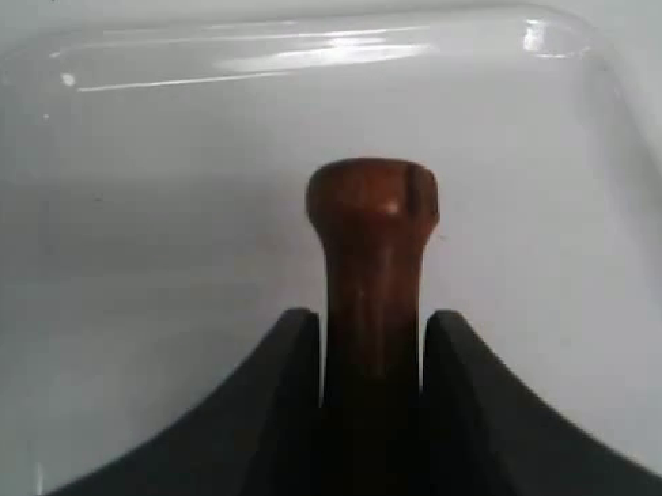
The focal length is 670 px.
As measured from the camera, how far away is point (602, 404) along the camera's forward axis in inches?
7.24

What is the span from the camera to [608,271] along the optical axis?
200mm

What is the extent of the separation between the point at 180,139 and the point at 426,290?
0.282ft

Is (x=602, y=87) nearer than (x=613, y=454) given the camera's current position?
No

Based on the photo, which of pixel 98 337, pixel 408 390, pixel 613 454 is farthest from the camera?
pixel 98 337

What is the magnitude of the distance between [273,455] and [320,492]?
0.040 meters

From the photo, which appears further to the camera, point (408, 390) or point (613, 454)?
point (408, 390)

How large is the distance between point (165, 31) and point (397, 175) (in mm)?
132

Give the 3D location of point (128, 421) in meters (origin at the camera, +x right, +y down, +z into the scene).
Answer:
(-0.049, 0.042, 0.168)

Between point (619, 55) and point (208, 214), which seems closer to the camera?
point (208, 214)

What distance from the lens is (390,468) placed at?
108 millimetres

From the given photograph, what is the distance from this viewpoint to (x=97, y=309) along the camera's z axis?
17.9cm

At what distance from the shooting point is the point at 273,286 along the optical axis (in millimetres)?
186

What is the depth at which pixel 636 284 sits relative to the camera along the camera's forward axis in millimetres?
199

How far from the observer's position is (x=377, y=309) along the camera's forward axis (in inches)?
4.40

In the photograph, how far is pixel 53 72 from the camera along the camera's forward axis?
0.677 feet

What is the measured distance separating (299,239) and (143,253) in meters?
0.043

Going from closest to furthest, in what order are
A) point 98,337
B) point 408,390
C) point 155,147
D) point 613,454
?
point 613,454 < point 408,390 < point 98,337 < point 155,147

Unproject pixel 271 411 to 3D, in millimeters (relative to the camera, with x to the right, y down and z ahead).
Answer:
(-7, 19, 82)

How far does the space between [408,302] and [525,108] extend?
130 millimetres

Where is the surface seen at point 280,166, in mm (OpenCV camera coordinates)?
(-15, -25, 202)

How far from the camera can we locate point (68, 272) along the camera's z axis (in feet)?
0.597

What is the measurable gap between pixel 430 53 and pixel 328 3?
0.132ft
